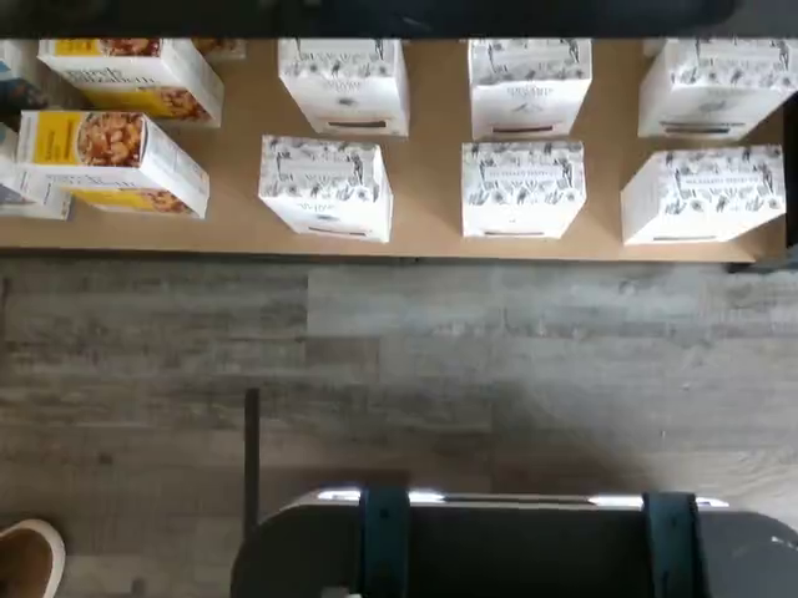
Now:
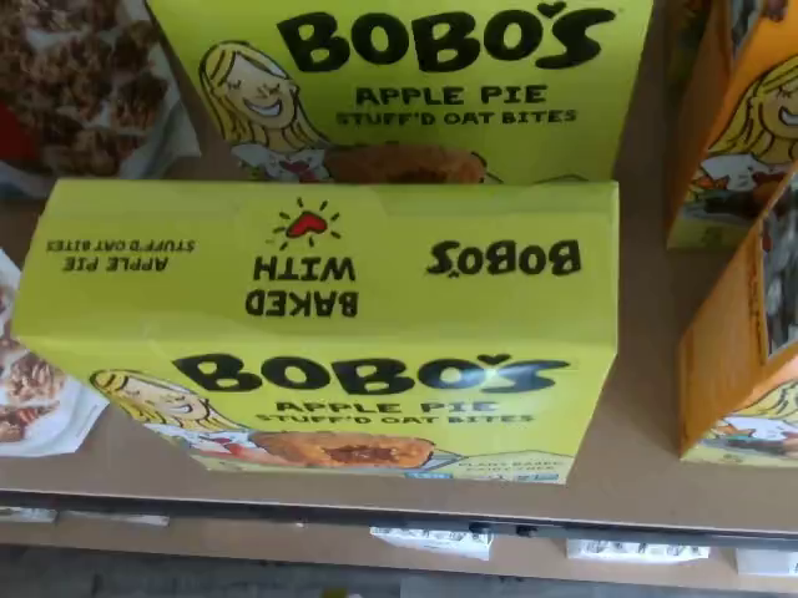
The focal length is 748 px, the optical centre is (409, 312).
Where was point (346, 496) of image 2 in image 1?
out of view
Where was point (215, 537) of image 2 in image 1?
[117, 231]
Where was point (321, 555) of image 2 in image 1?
[225, 244]
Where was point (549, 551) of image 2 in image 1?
[446, 232]
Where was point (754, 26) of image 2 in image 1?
out of view
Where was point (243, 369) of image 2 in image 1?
out of view
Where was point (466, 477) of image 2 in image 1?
out of view
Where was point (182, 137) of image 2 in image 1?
out of view
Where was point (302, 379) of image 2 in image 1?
out of view
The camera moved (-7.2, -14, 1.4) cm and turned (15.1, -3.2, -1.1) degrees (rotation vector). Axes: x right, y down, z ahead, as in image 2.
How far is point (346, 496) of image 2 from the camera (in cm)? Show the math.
Match in image 1: out of view, so can't triangulate
Depth by eye ~ 32.2 cm
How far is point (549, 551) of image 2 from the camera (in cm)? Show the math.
Match in image 1: (446, 232)
Lens distortion: small
Without the rotation = (446, 232) rotated by (-15.1, 3.2, 1.1) degrees = (488, 432)
Shift in y = 432 - 551 = -119 px
Pixels from centre = 432 - 312 = 120 px
Depth = (focal length * move down - pixels from centre * move ahead) / shift = (748 * (-14) - 120 * 1.4) / (-119) = (-10472 - 168) / (-119) = -10640 / (-119) = 89.4 cm
